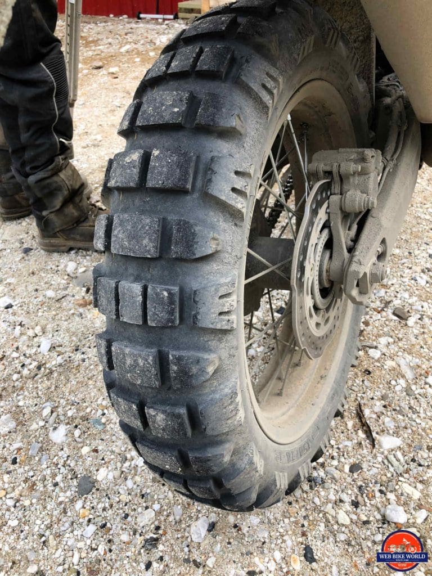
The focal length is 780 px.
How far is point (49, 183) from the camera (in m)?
1.572
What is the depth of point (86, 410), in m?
1.237
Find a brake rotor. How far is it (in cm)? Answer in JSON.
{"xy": [315, 277], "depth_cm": 100.0}
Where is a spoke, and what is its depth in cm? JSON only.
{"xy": [275, 335], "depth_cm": 115.6}
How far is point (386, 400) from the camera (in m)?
1.219
